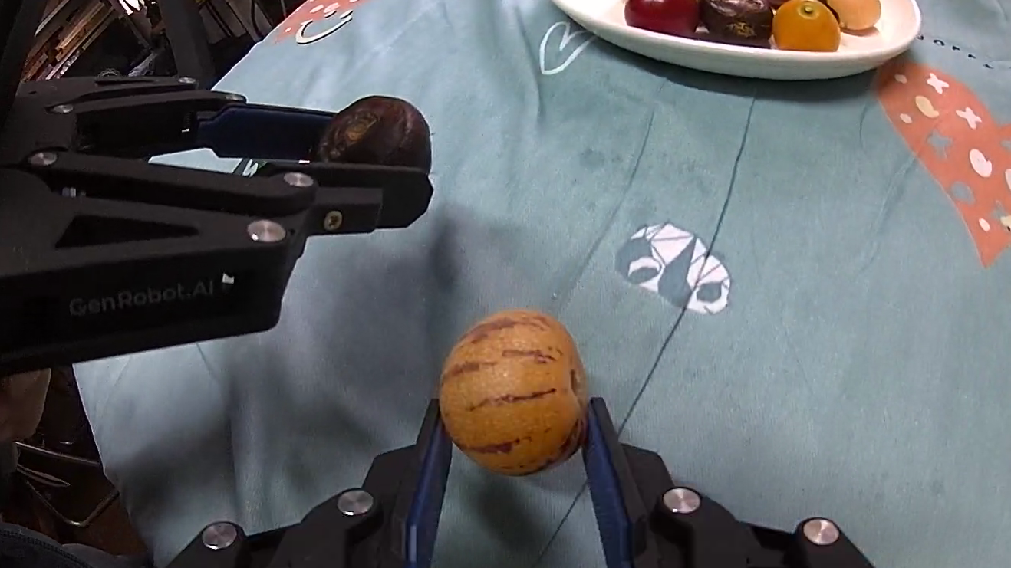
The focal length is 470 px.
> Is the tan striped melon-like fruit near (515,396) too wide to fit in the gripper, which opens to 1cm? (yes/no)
Yes.
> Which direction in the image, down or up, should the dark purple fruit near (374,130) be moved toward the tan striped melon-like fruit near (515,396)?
down
